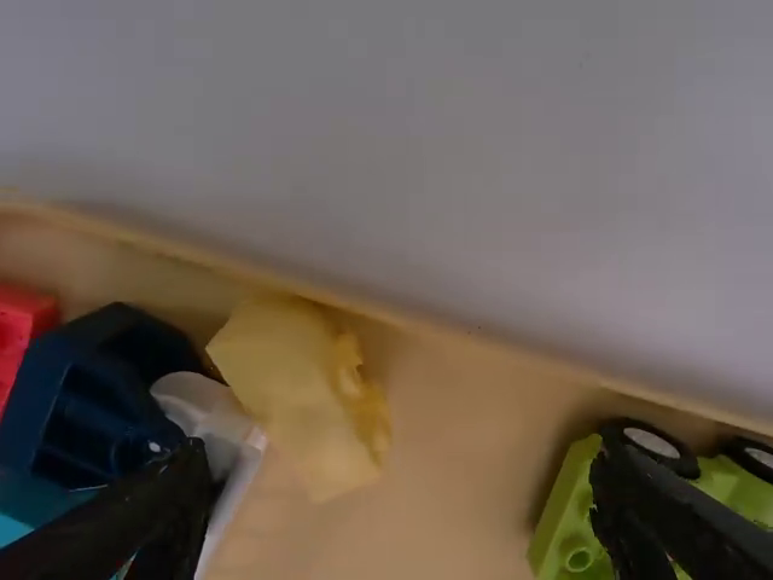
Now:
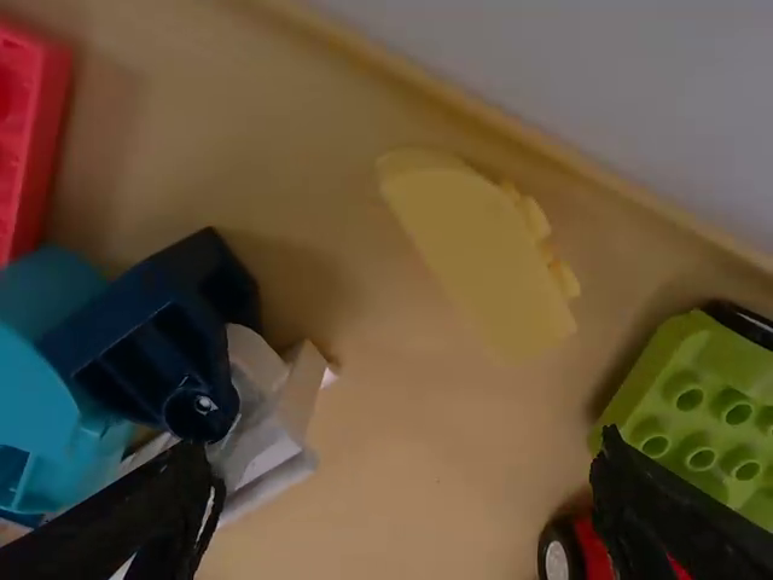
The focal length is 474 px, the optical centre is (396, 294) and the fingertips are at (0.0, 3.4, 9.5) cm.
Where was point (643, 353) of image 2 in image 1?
[560, 472]
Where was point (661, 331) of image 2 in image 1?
[570, 453]
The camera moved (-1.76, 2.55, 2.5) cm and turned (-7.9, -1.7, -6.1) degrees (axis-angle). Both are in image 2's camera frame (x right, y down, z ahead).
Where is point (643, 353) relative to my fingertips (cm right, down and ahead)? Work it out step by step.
Same point in image 1: (560, 472)
Lens distortion: small
Without the rotation = (560, 472) rotated by (7.9, 1.7, 6.1) degrees = (553, 418)
Parallax in x = 553 - 643 = -90 px
Pixels from centre = 553 - 396 = 157 px
Depth = (focal length * move right - pixels from centre * move ahead) / parallax = (474 * (-1.76) - 157 * 2.5) / (-90) = (-834.24 - 392.5) / (-90) = -1226.74 / (-90) = 13.6 cm
Right of the camera = (x - centre x) * depth / focal length = (643 - 396) * 13.6 / 474 = 7.1 cm
Down from the camera = (y - centre y) * depth / focal length = (353 - 294) * 13.6 / 474 = 1.7 cm
Offset = (right, down, depth) - fingertips = (7.1, 1.7, 13.6) - (0.0, 3.4, 9.5) = (7.1, -1.7, 4.1) cm
Between the fingers? no
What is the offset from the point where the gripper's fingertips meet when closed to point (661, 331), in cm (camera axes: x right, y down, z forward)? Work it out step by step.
Same point in image 1: (570, 453)
Lens distortion: small
Without the rotation = (570, 453) rotated by (7.9, 1.7, 6.1) degrees = (565, 402)
Parallax in x = 565 - 661 = -96 px
Pixels from centre = 565 - 396 = 169 px
Depth = (focal length * move right - pixels from centre * move ahead) / parallax = (474 * (-1.76) - 169 * 2.5) / (-96) = (-834.24 - 422.5) / (-96) = -1256.74 / (-96) = 13.1 cm
Right of the camera = (x - centre x) * depth / focal length = (661 - 396) * 13.1 / 474 = 7.3 cm
Down from the camera = (y - centre y) * depth / focal length = (331 - 294) * 13.1 / 474 = 1.0 cm
Offset = (right, down, depth) - fingertips = (7.3, 1.0, 13.1) - (0.0, 3.4, 9.5) = (7.3, -2.4, 3.6) cm
Between the fingers? no
